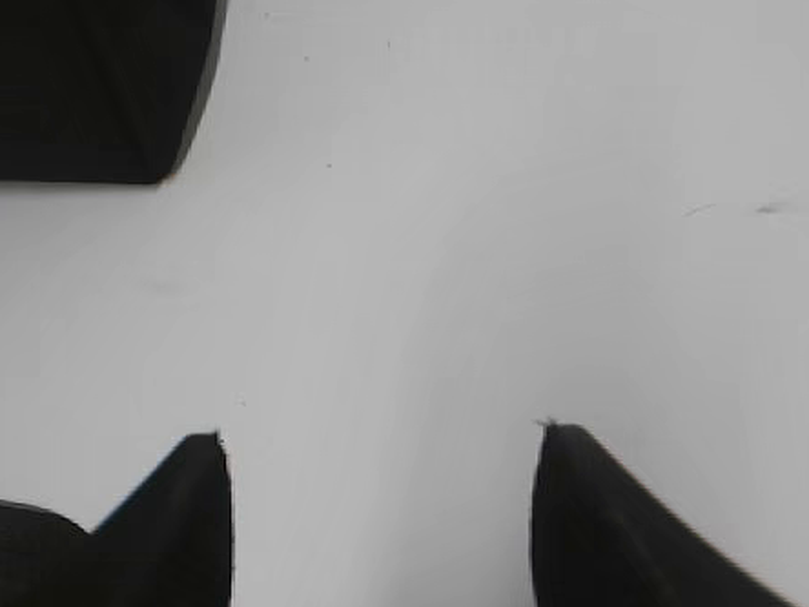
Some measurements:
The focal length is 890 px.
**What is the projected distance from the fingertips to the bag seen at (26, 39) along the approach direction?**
215 mm

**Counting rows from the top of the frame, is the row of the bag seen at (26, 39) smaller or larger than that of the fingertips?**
smaller

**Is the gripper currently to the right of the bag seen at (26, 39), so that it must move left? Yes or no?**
yes

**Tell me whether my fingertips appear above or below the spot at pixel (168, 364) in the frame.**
below

